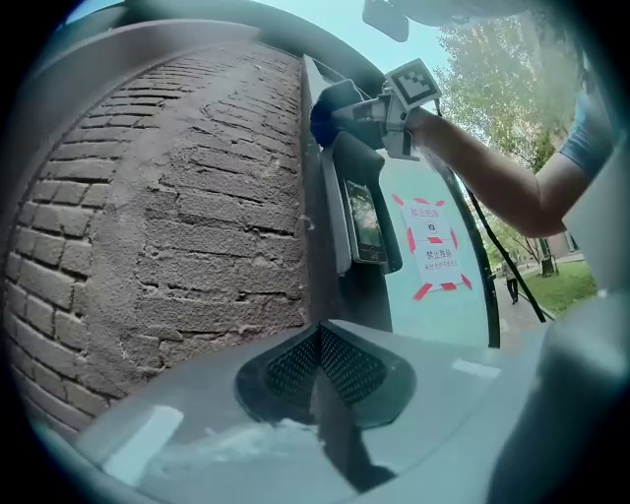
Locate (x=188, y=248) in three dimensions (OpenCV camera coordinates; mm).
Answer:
(-221, -1, 210)

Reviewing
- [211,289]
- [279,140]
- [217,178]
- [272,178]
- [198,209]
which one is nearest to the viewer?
[211,289]

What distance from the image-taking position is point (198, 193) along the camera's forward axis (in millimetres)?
241

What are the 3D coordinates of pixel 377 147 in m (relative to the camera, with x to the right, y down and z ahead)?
(0.115, -0.193, 0.236)

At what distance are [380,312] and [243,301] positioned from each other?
24.0 cm

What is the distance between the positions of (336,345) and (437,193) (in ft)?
3.178

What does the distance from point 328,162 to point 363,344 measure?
27.0 cm

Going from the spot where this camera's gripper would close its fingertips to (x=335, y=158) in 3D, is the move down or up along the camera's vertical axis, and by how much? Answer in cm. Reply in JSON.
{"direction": "up", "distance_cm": 21.9}

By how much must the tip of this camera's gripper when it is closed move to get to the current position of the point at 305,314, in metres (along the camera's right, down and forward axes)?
(-0.030, 0.076, 0.168)

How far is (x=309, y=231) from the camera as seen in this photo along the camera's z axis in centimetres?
29.2

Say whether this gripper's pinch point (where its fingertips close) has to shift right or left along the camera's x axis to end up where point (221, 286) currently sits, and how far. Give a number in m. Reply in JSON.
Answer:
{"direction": "left", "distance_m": 0.169}

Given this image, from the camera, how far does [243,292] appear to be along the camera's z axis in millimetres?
241

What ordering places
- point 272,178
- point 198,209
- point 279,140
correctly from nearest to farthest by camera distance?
point 198,209
point 272,178
point 279,140

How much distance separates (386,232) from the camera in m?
0.268

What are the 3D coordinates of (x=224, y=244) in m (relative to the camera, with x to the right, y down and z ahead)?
(-0.169, -0.008, 0.248)

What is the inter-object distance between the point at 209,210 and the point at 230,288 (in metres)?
0.157

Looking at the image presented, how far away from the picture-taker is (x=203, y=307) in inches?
7.77

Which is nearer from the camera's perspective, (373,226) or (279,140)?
(373,226)

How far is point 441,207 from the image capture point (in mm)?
642

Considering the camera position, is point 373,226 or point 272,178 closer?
point 373,226

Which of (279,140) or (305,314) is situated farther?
(279,140)

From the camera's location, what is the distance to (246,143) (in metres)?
0.340

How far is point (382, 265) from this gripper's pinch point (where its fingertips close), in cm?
19.4

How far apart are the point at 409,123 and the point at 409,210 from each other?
0.526m

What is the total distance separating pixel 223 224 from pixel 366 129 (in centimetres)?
31.3

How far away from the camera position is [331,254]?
22.7 cm

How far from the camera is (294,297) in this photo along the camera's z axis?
11.40 inches
